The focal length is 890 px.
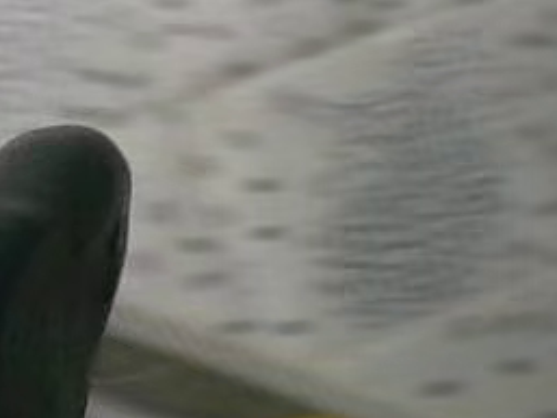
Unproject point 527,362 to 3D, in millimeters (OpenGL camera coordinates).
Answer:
(86, -53, -299)

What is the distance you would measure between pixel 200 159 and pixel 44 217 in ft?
0.747

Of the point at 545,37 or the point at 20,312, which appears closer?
the point at 20,312

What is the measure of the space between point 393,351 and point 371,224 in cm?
4.4

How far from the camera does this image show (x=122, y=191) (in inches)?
4.06

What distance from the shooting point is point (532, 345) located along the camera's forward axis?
0.300m

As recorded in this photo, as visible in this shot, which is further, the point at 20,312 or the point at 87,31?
the point at 87,31

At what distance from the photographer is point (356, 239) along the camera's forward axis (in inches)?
11.95

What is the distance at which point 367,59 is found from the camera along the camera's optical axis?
1.031ft

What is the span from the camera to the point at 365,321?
0.983ft

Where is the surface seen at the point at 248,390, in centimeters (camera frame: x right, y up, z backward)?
(-0.9, -6.1, -30.3)

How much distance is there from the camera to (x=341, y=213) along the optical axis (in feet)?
1.000

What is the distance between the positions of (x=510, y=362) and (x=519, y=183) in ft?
0.206

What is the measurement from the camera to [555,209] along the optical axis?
0.307 metres

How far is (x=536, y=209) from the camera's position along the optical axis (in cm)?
30.7

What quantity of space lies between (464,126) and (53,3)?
0.503 ft

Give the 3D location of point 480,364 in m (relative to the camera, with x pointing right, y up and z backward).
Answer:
(0.069, -0.053, -0.299)

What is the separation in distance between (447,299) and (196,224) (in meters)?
0.090

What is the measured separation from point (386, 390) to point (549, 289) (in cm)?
6.7

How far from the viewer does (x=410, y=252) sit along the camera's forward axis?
0.303 metres
